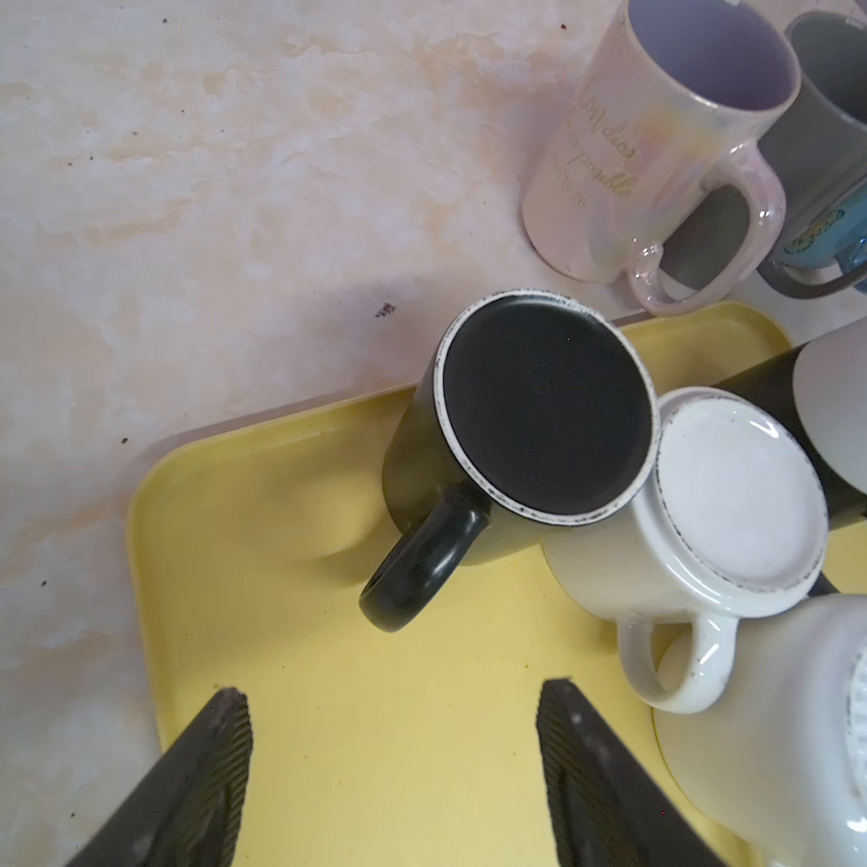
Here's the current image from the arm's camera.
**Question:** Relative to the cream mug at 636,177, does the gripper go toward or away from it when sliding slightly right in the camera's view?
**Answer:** toward

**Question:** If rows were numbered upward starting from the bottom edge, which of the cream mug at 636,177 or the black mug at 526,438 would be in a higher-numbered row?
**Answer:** the cream mug

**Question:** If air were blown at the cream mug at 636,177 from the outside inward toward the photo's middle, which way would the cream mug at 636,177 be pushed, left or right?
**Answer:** left

